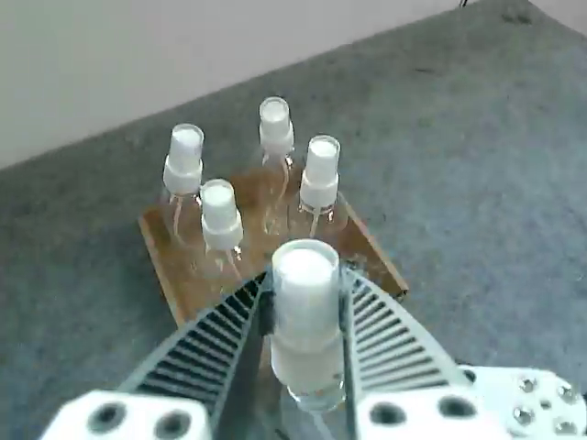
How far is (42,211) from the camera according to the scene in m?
0.380

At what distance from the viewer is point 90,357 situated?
30.4 cm

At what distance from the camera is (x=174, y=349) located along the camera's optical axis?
9.3cm

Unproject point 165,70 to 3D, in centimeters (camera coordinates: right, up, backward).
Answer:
(-13.4, 15.6, -43.3)

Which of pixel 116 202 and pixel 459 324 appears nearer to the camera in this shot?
pixel 459 324

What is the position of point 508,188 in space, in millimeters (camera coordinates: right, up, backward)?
(209, 30, -405)

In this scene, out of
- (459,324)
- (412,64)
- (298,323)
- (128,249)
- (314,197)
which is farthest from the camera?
(412,64)

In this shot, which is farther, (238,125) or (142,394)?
(238,125)

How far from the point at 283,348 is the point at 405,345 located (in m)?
0.048

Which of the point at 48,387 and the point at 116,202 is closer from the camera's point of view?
the point at 48,387

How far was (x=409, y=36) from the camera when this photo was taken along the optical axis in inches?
22.49

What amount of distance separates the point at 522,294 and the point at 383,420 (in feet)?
1.032

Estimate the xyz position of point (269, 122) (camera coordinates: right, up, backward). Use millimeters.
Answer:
(-15, 59, -252)

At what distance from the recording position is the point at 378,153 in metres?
0.433

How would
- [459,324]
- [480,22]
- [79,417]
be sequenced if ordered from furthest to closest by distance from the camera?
1. [480,22]
2. [459,324]
3. [79,417]

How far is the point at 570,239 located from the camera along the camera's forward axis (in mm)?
370

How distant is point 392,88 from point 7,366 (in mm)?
465

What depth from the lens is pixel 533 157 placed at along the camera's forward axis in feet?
1.416

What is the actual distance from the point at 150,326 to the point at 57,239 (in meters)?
0.124

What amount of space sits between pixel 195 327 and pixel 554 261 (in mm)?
356

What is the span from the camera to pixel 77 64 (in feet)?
1.259

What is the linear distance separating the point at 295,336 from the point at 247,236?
0.245 m

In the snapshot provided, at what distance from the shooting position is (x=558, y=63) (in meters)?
0.536
